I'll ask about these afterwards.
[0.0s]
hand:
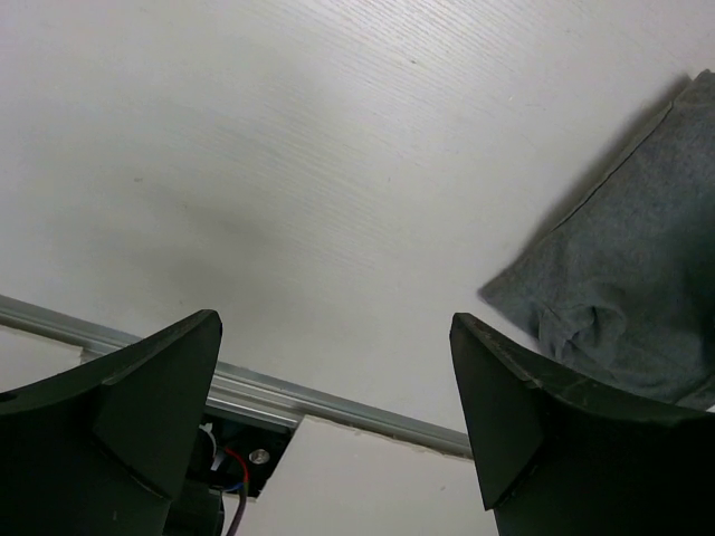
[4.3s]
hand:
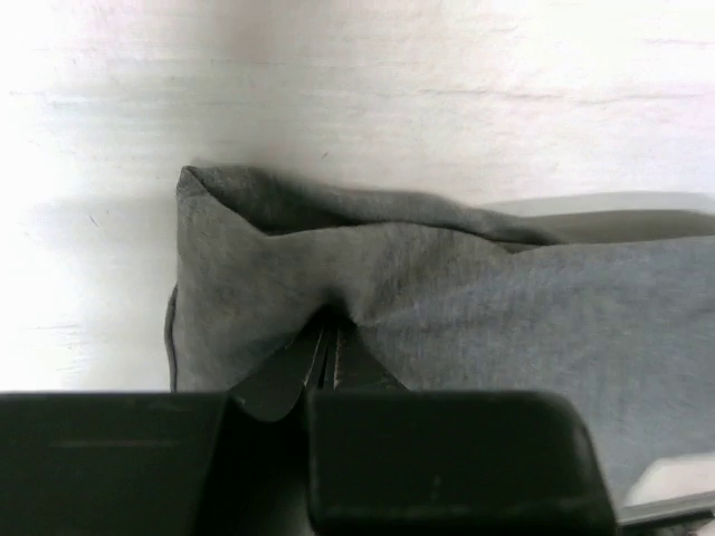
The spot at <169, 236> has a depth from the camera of 12.7 cm.
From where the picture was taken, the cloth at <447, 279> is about 14.1 cm away.
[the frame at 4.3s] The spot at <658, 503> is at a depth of 42.4 cm.
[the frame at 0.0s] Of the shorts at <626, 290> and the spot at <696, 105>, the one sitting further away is the shorts at <626, 290>.
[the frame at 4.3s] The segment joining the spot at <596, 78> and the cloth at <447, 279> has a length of 7.0 cm.
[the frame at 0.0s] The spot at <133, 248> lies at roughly 34.6 cm from the camera.
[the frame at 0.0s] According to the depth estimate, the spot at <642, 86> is 33.9 cm from the camera.
